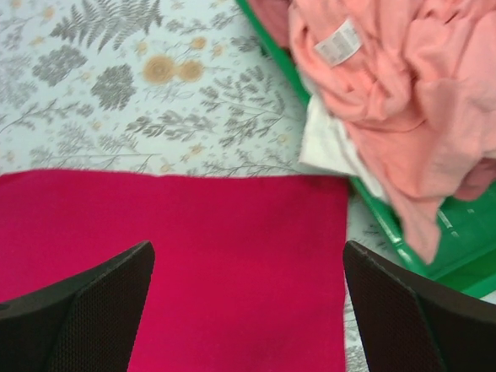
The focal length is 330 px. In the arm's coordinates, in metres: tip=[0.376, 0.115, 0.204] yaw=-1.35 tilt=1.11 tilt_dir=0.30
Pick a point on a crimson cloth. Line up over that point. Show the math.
Crimson cloth: pixel (242, 324)
Spot straight below the gripper: (278, 268)
Error right in the image ≈ -0.037 m
Error up in the image ≈ -0.054 m
Image right, in the arm's axes = (cos(yaw), sin(yaw)) = (cos(-1.35), sin(-1.35)) = (0.219, -0.976)
Image up, in the arm's axes = (-sin(yaw), cos(yaw)) = (0.976, 0.219)
Move = error right · image right + error up · image up = -0.037 · (0.219, -0.976) + (-0.054) · (0.976, 0.219) = (-0.061, 0.024) m
Target = tip + move = (0.376, 0.115) + (-0.061, 0.024) = (0.315, 0.139) m
Length of the move = √((-0.061)² + 0.024²) = 0.066 m
Lined up already (within 0.02 m)? 0.066 ≥ 0.02, so no
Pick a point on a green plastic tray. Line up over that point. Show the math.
Green plastic tray: pixel (478, 257)
Spot straight below the gripper: (278, 268)
Error right in the image ≈ 0.186 m
Error up in the image ≈ 0.008 m
Image right, in the arm's axes = (cos(yaw), sin(yaw)) = (cos(-1.35), sin(-1.35)) = (0.219, -0.976)
Image up, in the arm's axes = (-sin(yaw), cos(yaw)) = (0.976, 0.219)
Move = error right · image right + error up · image up = 0.186 · (0.219, -0.976) + 0.008 · (0.976, 0.219) = (0.049, -0.180) m
Target = tip + move = (0.376, 0.115) + (0.049, -0.180) = (0.425, -0.065) m
Length of the move = √(0.049² + (-0.180)²) = 0.187 m
Lined up already (within 0.02 m)? 0.187 ≥ 0.02, so no
